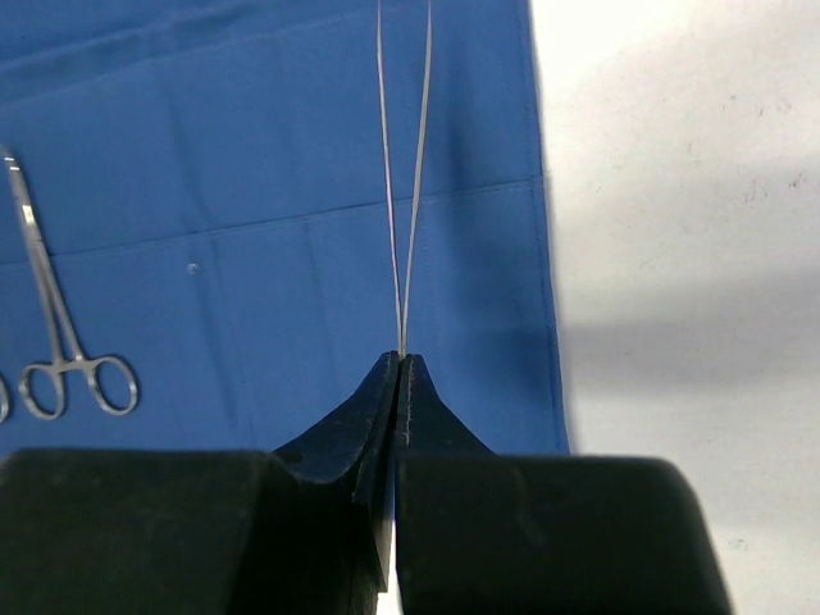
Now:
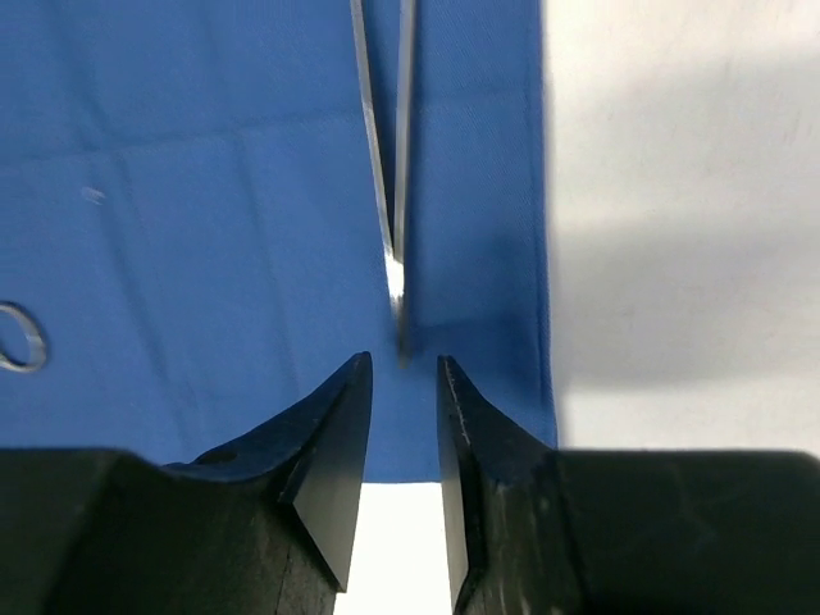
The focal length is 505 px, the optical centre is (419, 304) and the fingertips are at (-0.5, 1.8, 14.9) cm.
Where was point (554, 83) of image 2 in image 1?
[552, 170]
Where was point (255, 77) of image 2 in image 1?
[320, 177]
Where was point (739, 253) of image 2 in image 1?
[721, 298]
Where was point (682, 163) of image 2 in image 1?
[662, 225]
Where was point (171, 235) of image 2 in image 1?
[248, 298]
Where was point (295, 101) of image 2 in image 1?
[350, 195]
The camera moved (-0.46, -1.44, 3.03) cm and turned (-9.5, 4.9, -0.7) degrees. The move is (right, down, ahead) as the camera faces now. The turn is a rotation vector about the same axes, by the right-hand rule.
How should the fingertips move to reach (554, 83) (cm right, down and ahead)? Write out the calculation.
Same point in image 1: (552, 170)
Lens distortion: small
Corrected for the turn = (552, 170) rotated by (9.5, -4.9, 0.7) degrees = (515, 80)
Disparity in x = 515 - 554 = -39 px
Pixels from centre = 515 - 419 = 96 px
Depth = (focal length * move right - pixels from centre * move ahead) / disparity = (505 * (-0.46) - 96 * 3.03) / (-39) = (-232.3 - 290.88) / (-39) = -523.18 / (-39) = 13.4 cm
Right of the camera = (x - centre x) * depth / focal length = (554 - 419) * 13.4 / 505 = 3.6 cm
Down from the camera = (y - centre y) * depth / focal length = (83 - 304) * 13.4 / 505 = -5.9 cm
From the fingertips = (right, down, depth) - fingertips = (3.6, -5.9, 13.4) - (-0.5, 1.8, 14.9) = (4.1, -7.7, -1.5) cm
Is that point where the fingertips would close? no
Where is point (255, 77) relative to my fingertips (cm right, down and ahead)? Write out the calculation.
Same point in image 1: (320, 177)
Lens distortion: small, but the point shifts too little to triangulate reliably
Estimated depth: about 14.5 cm
Right of the camera = (x - centre x) * depth / focal length = (255 - 419) * 14.5 / 505 = -4.7 cm
Down from the camera = (y - centre y) * depth / focal length = (77 - 304) * 14.5 / 505 = -6.5 cm
From the fingertips = (right, down, depth) - fingertips = (-4.7, -6.5, 14.5) - (-0.5, 1.8, 14.9) = (-4.2, -8.3, -0.4) cm
Is that point where the fingertips would close? no
